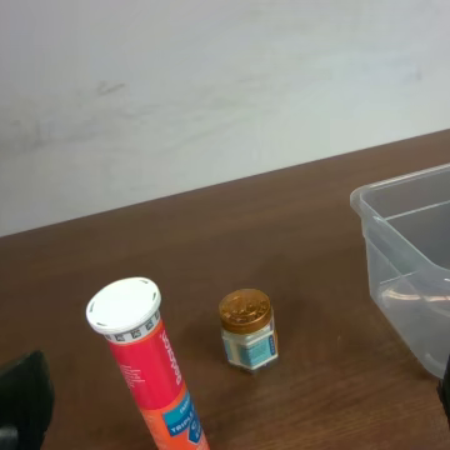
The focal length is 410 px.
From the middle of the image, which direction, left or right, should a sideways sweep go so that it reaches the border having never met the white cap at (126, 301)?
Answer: Right
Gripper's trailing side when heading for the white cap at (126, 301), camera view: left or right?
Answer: Right
